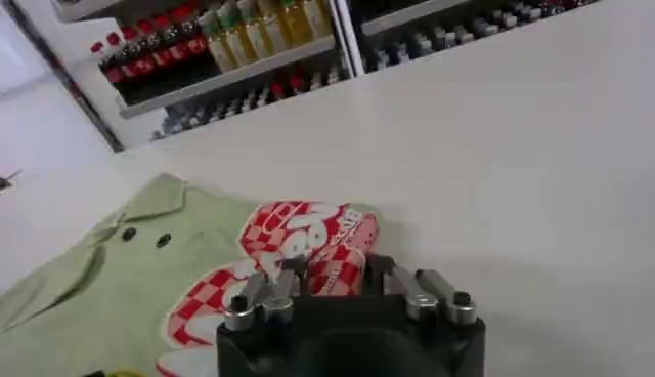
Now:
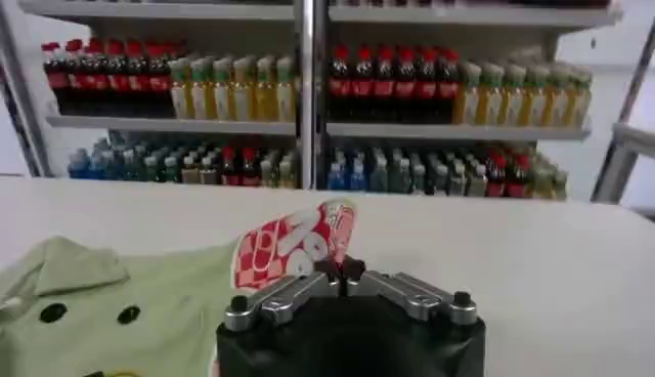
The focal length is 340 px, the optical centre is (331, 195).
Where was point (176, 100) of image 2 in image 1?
[216, 55]
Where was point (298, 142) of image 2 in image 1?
[339, 55]
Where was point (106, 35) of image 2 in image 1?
[132, 19]
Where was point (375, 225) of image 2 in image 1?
[455, 72]
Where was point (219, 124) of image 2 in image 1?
[261, 63]
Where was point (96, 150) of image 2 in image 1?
[165, 128]
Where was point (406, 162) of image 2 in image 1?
[452, 36]
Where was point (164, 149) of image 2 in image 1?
[220, 107]
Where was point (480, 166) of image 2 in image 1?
[533, 11]
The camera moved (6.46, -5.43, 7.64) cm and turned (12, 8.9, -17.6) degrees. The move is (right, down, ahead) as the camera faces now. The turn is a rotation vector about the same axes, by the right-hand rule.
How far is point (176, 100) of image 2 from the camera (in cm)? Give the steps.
Match in image 1: (216, 55)
Lens distortion: small
Corrected for the turn = (216, 55) rotated by (-12, -8.9, 17.6) degrees = (203, 92)
Disparity in x = 203 - 176 = 27 px
Pixels from centre = 203 - 331 = -128 px
Depth = (focal length * move right - pixels from centre * move ahead) / disparity = (340 * 6.46 - (-128) * 7.64) / 27 = (2196.4 - (-977.92)) / 27 = 3174.32 / 27 = 117.6 cm
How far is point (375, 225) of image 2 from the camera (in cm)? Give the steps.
Match in image 1: (455, 72)
Lens distortion: small
Corrected for the turn = (455, 72) rotated by (-12, -8.9, 17.6) degrees = (413, 182)
Disparity in y = 182 - 225 = -43 px
Pixels from centre = 182 - 195 = -13 px
Depth = (focal length * move down - pixels from centre * move ahead) / disparity = (340 * (-5.43) - (-13) * 7.64) / (-43) = (-1846.2 - (-99.32)) / (-43) = -1746.88 / (-43) = 40.6 cm
